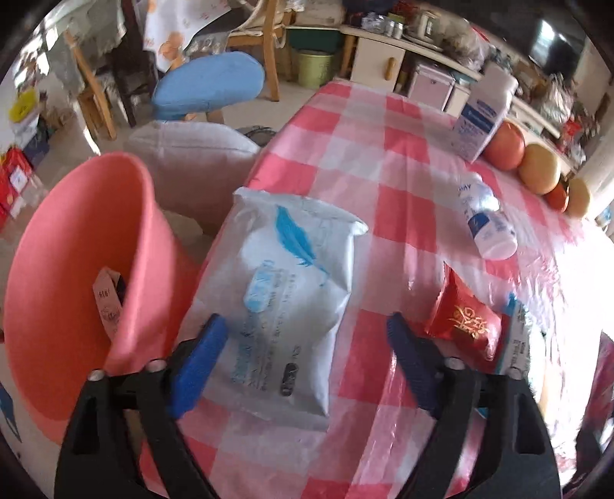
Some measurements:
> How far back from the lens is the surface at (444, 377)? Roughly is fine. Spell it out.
Sixty-two millimetres
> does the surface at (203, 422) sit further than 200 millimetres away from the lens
No
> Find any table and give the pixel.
(383, 172)
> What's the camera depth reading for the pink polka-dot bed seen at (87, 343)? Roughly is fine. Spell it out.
No pink polka-dot bed in view
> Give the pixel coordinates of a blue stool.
(209, 86)
